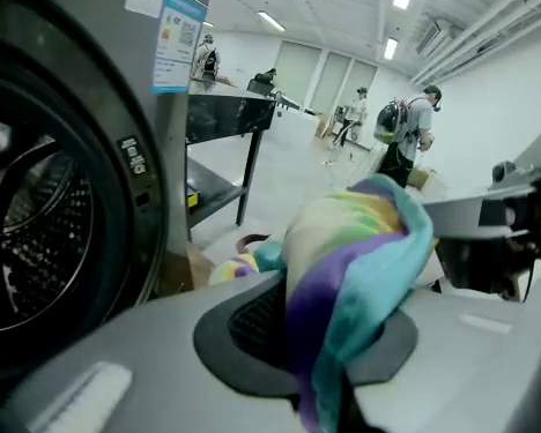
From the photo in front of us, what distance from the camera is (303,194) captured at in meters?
1.84

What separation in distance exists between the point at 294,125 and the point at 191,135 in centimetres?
280.0

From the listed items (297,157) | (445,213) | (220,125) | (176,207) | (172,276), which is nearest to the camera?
(445,213)

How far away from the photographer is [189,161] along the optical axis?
3.496 feet

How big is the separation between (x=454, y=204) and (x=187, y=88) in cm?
30.7

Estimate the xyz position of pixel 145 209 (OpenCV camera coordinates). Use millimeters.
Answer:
(-186, -4, 240)

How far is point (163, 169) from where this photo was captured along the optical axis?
0.23 metres

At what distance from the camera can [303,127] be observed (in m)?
2.78

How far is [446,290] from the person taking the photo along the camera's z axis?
38.30 inches

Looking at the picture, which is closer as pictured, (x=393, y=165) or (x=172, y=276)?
(x=172, y=276)

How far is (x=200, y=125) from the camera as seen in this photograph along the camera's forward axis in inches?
18.22

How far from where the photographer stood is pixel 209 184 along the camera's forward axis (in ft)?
3.13

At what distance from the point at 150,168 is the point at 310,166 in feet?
8.13

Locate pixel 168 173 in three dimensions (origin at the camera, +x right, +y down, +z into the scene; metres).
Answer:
(-0.153, -0.058, 0.242)

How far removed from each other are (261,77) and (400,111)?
8.351 feet

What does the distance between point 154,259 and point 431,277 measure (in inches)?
70.05

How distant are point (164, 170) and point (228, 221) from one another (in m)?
1.08

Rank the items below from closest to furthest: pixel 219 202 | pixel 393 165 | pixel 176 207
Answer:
pixel 176 207 < pixel 219 202 < pixel 393 165

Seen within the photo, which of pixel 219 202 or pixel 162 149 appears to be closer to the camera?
pixel 162 149

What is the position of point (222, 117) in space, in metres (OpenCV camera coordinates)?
(-0.166, -0.316, 0.511)

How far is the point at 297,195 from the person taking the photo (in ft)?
5.88

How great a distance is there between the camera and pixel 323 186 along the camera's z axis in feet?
6.86

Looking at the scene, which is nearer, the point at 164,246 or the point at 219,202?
the point at 164,246
